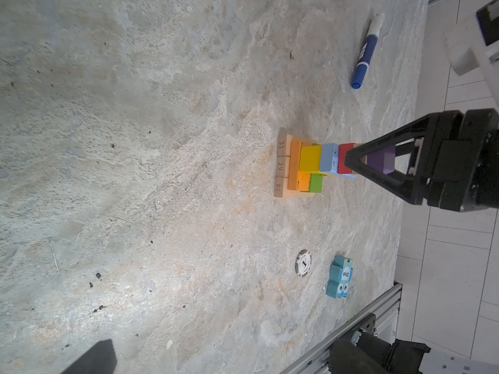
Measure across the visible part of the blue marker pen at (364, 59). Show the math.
Real size ≈ 13.0 cm
Edges: (355, 88), (379, 13)
Apparent size = sqrt((379 - 355)^2 + (88 - 13)^2) = 79 px
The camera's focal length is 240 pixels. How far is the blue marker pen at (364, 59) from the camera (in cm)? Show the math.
Distance = focal length * real size / apparent size = 240 * 13.0 / 79 = 39.5 cm
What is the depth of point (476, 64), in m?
0.185
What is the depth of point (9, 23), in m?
0.148
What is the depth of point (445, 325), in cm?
65.7
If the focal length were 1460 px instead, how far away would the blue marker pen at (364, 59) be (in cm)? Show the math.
Distance = focal length * real size / apparent size = 1460 * 13.0 / 79 = 240.3 cm
